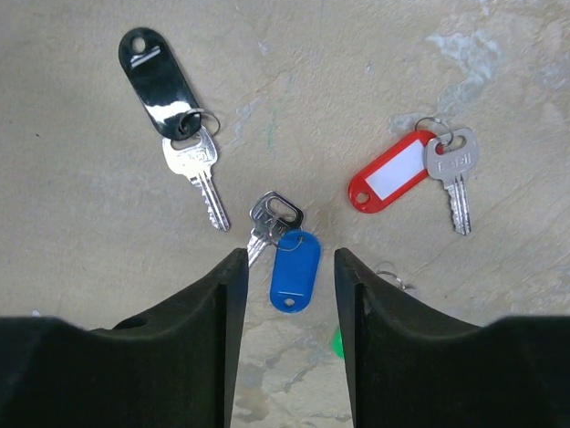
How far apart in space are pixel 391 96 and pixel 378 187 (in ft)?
0.134

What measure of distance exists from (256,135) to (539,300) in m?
0.174

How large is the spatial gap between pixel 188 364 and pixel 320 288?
0.134 meters

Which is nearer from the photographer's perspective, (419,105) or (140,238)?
(419,105)

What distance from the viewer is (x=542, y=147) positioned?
0.161 m

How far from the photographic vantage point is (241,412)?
0.223 m

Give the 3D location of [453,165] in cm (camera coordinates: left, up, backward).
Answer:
(-7.8, 2.2, -16.3)

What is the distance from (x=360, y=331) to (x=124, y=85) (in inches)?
5.69

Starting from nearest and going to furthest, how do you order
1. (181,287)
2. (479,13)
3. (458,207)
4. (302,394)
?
(479,13) < (458,207) < (181,287) < (302,394)

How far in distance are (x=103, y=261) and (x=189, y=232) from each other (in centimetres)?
5.1

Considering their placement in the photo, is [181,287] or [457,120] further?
[181,287]

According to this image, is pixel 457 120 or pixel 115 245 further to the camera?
pixel 115 245

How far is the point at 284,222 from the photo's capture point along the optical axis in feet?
0.585

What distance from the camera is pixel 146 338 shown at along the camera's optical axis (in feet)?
0.156

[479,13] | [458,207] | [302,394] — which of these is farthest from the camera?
[302,394]

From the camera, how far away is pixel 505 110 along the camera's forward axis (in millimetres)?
157

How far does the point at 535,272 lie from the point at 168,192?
0.193 m

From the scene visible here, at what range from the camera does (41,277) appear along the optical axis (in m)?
0.195

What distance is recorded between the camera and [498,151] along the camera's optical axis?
163mm

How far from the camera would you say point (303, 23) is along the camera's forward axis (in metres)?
0.149

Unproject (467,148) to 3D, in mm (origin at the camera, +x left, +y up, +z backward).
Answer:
(-83, 30, -161)

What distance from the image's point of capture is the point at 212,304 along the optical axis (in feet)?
0.291

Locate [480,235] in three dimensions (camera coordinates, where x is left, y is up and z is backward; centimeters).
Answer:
(-9.8, -1.1, -17.7)
